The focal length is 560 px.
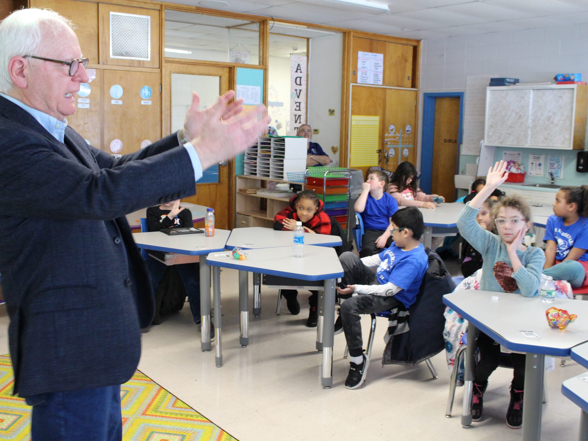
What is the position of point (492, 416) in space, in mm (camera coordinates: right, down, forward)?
(1040, 1029, 2987)

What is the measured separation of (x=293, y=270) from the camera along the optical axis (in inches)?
126

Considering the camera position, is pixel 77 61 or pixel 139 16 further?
pixel 139 16

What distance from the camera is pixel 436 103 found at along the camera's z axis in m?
9.01

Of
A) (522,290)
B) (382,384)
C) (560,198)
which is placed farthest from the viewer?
(560,198)

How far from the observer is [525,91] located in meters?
7.19

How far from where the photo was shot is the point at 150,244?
12.7 ft

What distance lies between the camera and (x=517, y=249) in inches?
116

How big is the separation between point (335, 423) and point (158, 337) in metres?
1.69

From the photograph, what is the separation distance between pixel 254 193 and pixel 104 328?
5.58 m

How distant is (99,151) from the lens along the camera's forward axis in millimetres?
1572

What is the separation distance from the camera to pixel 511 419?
2.86 meters

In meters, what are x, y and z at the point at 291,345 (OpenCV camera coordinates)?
(-0.02, 0.88, 3.98)

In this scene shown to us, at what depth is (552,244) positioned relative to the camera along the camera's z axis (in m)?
4.00

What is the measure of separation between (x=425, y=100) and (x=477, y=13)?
241cm

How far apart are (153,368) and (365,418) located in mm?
1377

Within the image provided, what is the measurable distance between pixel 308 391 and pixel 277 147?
3.54m

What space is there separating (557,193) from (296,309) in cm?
214

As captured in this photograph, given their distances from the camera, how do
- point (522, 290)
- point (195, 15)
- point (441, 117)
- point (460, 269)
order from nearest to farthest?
point (522, 290) → point (460, 269) → point (195, 15) → point (441, 117)

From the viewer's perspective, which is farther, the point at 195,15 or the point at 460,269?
the point at 195,15

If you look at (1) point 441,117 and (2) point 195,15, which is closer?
(2) point 195,15

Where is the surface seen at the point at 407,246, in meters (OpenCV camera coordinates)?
(0.68, 0.16, 3.42)

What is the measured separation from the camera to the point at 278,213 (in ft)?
16.5
